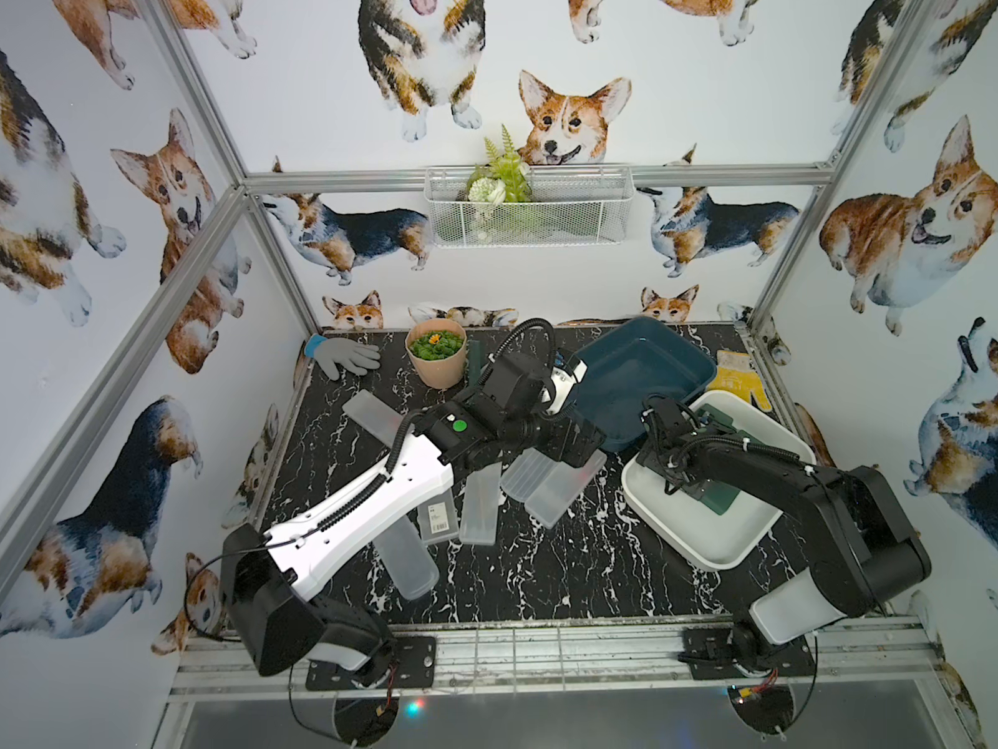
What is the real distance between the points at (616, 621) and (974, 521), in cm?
56.4
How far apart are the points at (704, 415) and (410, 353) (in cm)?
62.1
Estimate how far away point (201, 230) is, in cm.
82.2
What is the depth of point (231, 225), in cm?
88.5
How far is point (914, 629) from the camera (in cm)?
79.3
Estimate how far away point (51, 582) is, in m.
0.543
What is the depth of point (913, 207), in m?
0.798
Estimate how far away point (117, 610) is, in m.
0.636
